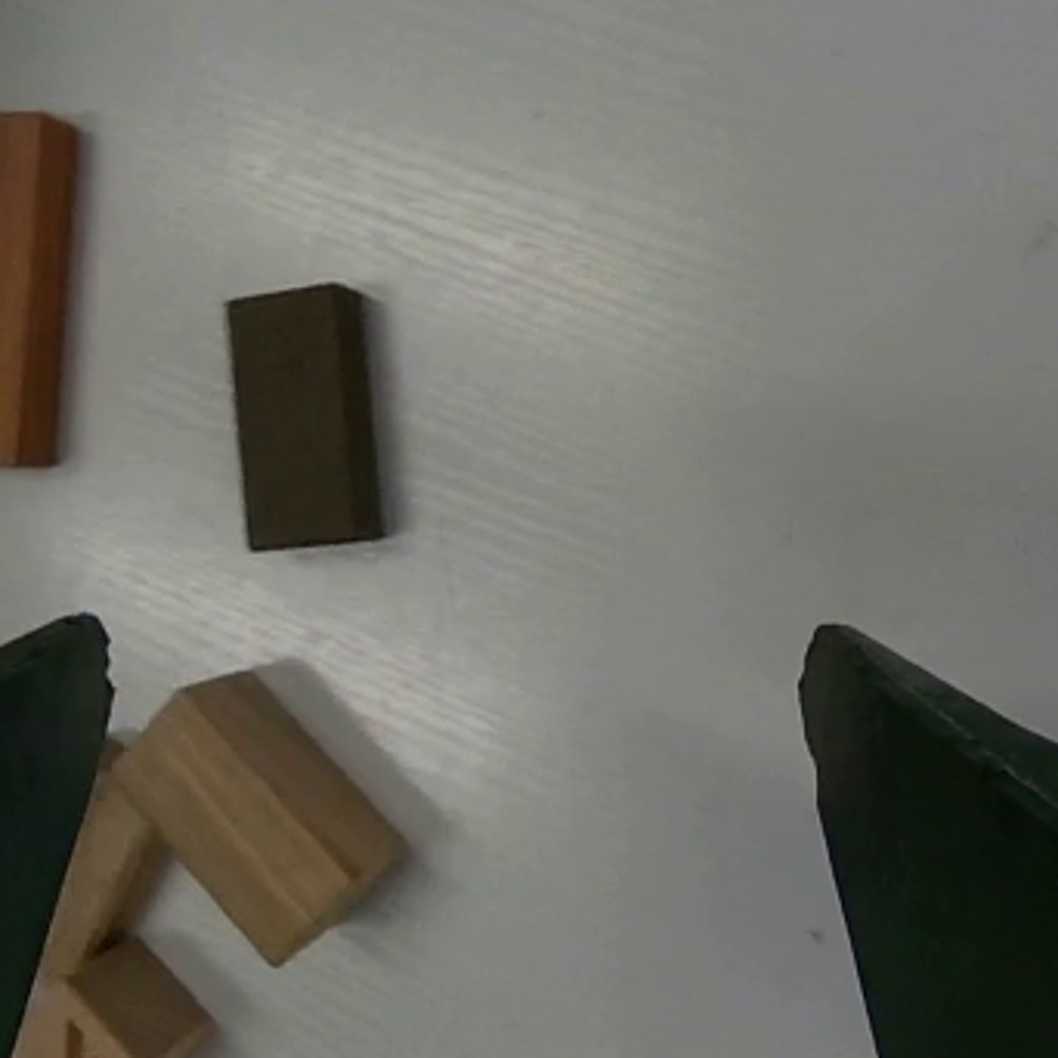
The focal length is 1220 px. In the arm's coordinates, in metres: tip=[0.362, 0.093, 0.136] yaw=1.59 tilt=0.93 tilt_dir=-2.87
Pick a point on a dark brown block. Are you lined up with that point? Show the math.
Dark brown block: pixel (307, 456)
Going straight down, the gripper lands at: (662, 587)
Offset right in the picture ≈ -0.078 m
Offset up in the picture ≈ 0.030 m
Picture right, in the arm's axes = (cos(yaw), sin(yaw)) = (cos(1.59), sin(1.59)) = (-0.019, 1.000)
Picture up, in the arm's axes = (-sin(yaw), cos(yaw)) = (-1.000, -0.019)
Move = offset right × picture right + offset up × picture up = -0.078 × (-0.019, 1.000) + 0.030 × (-1.000, -0.019) = (-0.029, -0.079) m
Goal = tip + move = (0.362, 0.093) + (-0.029, -0.079) = (0.333, 0.014) m
Length of the move = √((-0.029)² + (-0.079)²) = 0.084 m
Lined up (within 0.02 m)? 0.084 ≥ 0.02, so no
